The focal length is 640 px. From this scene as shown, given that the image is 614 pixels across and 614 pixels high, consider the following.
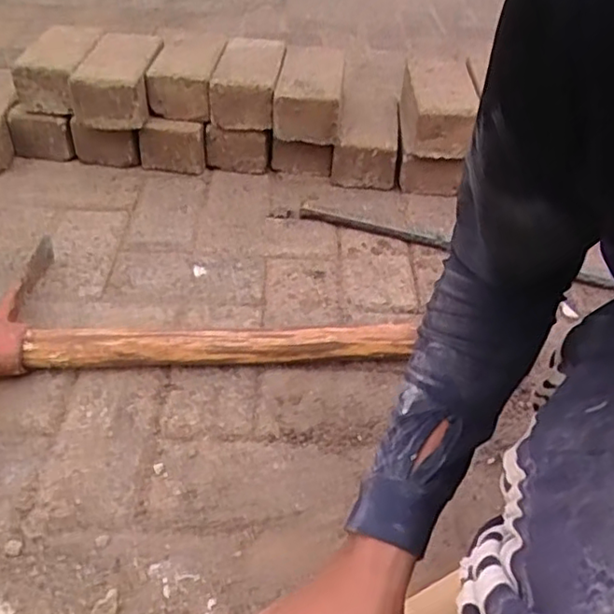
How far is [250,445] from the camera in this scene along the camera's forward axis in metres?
0.687

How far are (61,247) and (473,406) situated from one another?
722 millimetres

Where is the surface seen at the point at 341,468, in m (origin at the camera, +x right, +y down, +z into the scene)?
(0.036, 0.171, 0.671)

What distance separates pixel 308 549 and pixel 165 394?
24.6 centimetres

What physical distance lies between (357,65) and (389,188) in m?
0.531

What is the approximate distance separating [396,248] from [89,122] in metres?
0.529

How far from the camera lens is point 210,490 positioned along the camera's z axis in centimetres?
64.5

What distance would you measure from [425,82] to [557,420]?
33.91 inches

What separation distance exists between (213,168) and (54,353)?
1.645 feet

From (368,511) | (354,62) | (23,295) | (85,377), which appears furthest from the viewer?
(354,62)

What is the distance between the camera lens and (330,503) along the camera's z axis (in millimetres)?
640

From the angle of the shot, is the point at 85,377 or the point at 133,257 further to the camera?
the point at 133,257

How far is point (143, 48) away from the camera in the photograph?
1050mm

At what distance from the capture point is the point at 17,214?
99.4 cm

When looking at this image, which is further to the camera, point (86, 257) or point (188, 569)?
point (86, 257)

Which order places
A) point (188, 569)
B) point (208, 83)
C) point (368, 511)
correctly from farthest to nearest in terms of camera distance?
point (208, 83)
point (188, 569)
point (368, 511)

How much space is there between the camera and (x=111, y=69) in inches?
39.88

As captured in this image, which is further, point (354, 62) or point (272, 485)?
point (354, 62)

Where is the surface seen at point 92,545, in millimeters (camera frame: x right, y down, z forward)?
(-200, 223, 594)

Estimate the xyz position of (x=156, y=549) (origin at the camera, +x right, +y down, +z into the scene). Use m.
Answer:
(-0.141, 0.227, 0.596)

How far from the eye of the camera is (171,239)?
95.5cm

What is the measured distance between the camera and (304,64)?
1054 millimetres

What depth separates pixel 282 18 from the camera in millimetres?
1783
